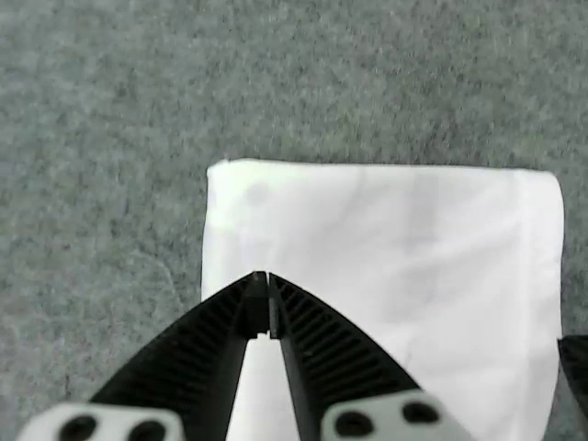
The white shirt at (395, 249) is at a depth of 7.9 inches.
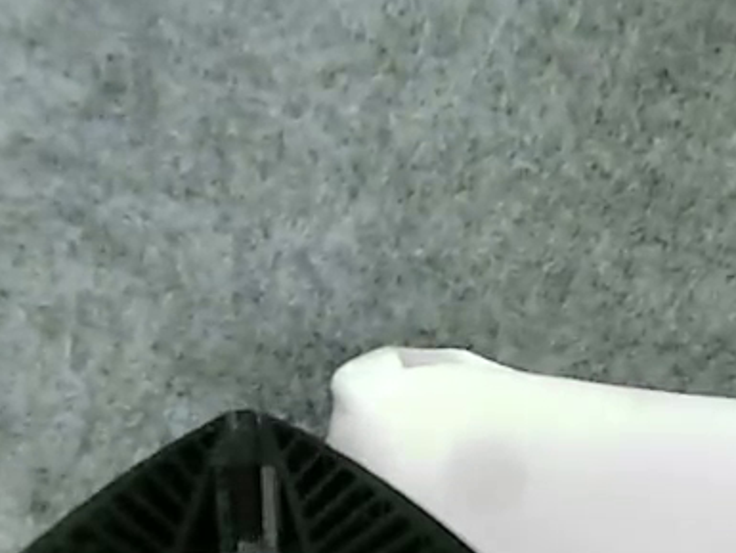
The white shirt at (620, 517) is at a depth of 5.2 inches.
